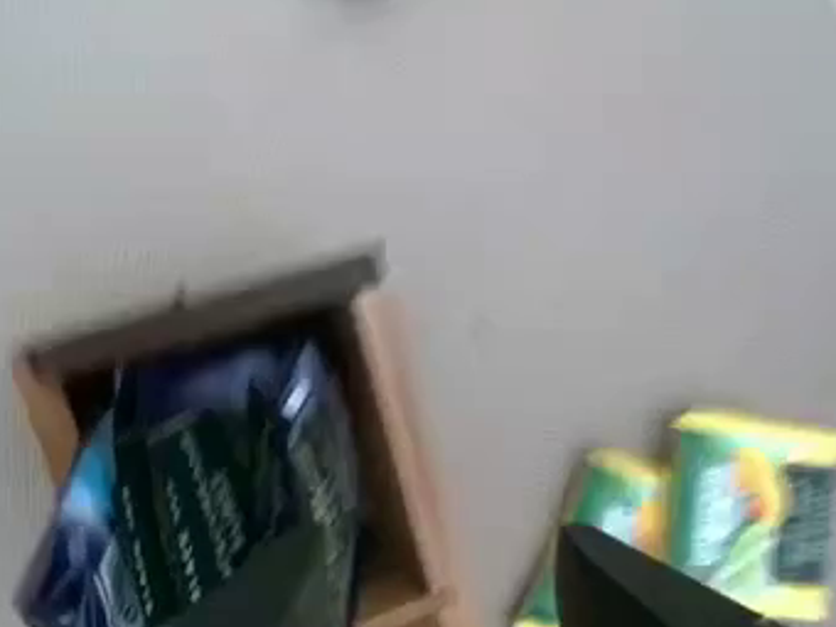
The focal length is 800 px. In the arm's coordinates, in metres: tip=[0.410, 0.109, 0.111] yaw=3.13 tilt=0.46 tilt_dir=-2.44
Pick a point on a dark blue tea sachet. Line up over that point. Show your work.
Dark blue tea sachet: at (197, 502)
Spot straight below the gripper: (316, 501)
Gap right in the image ≈ -0.026 m
Gap up in the image ≈ 0.002 m
Image right, in the arm's axes = (cos(yaw), sin(yaw)) = (cos(3.13), sin(3.13)) = (-1.000, 0.012)
Image up, in the arm's axes = (-sin(yaw), cos(yaw)) = (-0.012, -1.000)
Move = gap right * image right + gap up * image up = -0.026 * (-1.000, 0.012) + 0.002 * (-0.012, -1.000) = (0.026, -0.002) m
New position = tip + move = (0.410, 0.109) + (0.026, -0.002) = (0.436, 0.107) m
Distance to move = sqrt(0.026^2 + (-0.002)^2) = 0.026 m
Lined up before moving (within 0.02 m)? 0.026 >= 0.02, so no
